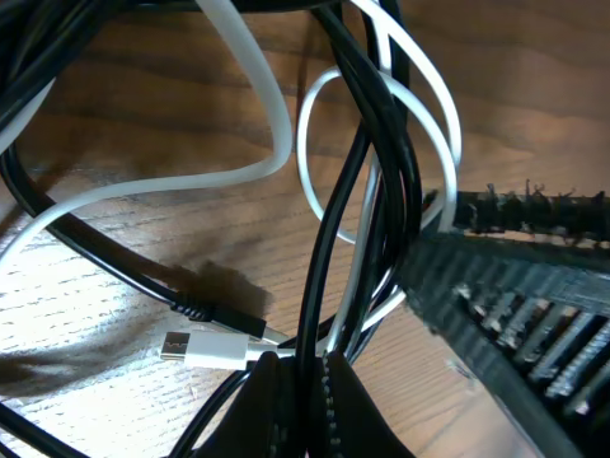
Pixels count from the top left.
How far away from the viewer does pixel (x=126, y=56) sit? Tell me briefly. The distance between the lens and pixel (x=126, y=56) is 0.099m.
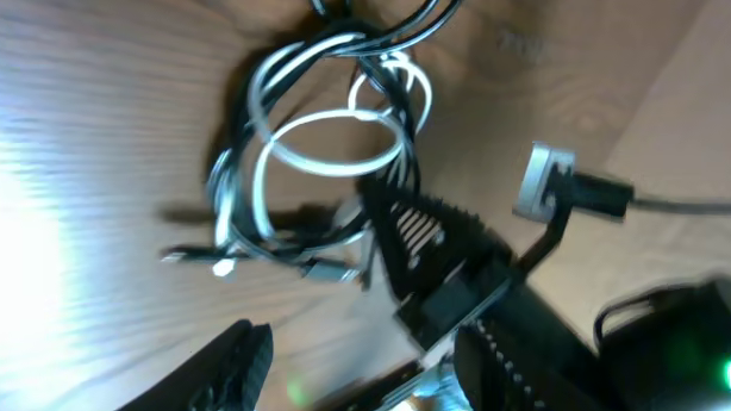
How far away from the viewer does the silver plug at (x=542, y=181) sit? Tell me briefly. The distance between the lens and the silver plug at (x=542, y=181) is 0.204m.
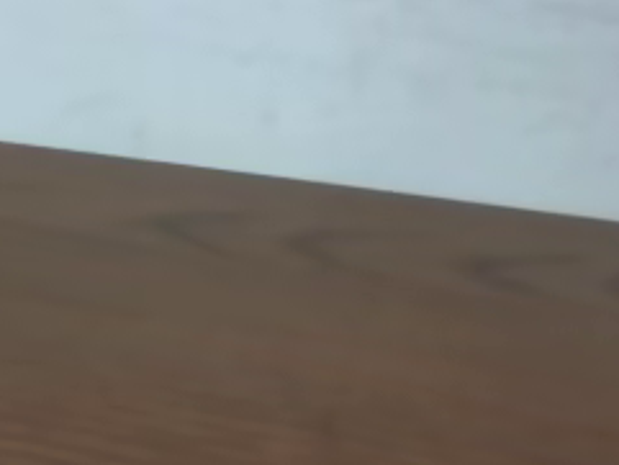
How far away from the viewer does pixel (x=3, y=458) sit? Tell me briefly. The distance between the lens and pixel (x=3, y=458) is 0.322m.
